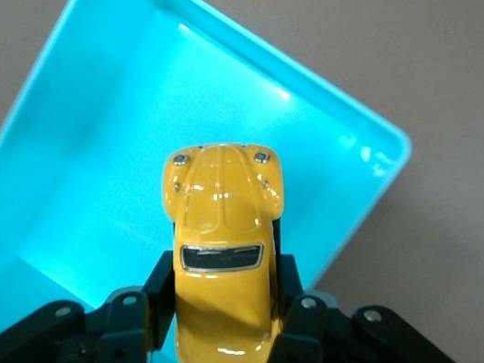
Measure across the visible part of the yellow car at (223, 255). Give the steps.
Physical size ≈ 3.8 cm
Edges: (174, 255), (275, 255)
Size in pixels = 275 - 174 = 101 px
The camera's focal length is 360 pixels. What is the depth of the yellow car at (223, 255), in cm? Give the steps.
Depth = focal length * physical size / size in pixels = 360 * 3.8 / 101 = 13.5 cm
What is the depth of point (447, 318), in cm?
34.4
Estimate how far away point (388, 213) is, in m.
0.335
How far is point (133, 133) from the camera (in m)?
0.347
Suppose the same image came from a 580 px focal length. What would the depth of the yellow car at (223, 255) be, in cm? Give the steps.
Depth = focal length * physical size / size in pixels = 580 * 3.8 / 101 = 21.8 cm
